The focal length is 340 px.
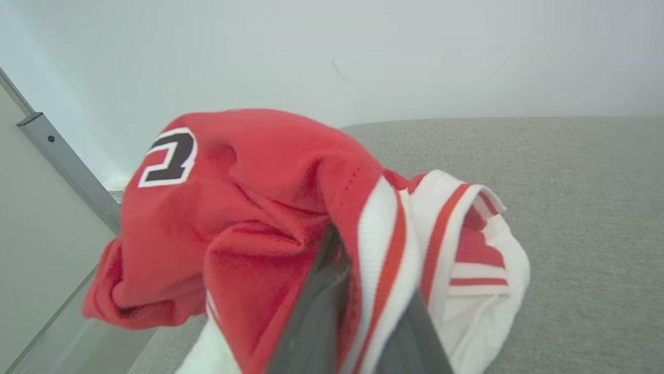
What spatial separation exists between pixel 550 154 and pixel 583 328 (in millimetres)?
170

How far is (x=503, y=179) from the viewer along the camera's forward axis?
0.26 metres

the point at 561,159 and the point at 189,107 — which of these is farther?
the point at 189,107

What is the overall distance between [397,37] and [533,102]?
201mm

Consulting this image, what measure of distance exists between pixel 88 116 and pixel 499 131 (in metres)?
0.78

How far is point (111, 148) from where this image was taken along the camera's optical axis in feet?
2.47

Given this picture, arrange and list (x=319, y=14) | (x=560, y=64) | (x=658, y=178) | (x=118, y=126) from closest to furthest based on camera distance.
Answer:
(x=658, y=178), (x=560, y=64), (x=319, y=14), (x=118, y=126)

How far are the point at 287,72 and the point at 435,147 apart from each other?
0.29 meters

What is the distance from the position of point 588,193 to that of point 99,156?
2.974ft

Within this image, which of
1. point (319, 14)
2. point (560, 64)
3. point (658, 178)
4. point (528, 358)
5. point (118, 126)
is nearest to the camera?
point (528, 358)

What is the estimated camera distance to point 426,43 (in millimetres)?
438

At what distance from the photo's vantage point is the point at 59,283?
26.32 inches

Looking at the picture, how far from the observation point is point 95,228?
74.4cm

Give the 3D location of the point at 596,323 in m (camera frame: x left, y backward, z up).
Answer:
(-0.134, -0.152, -0.069)

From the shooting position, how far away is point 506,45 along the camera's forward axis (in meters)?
0.41

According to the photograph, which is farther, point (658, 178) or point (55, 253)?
point (55, 253)

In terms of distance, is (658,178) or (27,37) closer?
(658,178)

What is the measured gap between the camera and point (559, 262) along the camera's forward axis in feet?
0.61

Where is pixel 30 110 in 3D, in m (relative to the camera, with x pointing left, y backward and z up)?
(0.558, -0.639, 0.142)

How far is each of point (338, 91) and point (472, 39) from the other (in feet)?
0.64

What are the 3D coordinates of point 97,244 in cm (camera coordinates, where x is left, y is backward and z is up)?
(51.4, -74.4, -12.6)

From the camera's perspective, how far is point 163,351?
0.22 metres

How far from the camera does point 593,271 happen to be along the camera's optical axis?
17.4 centimetres
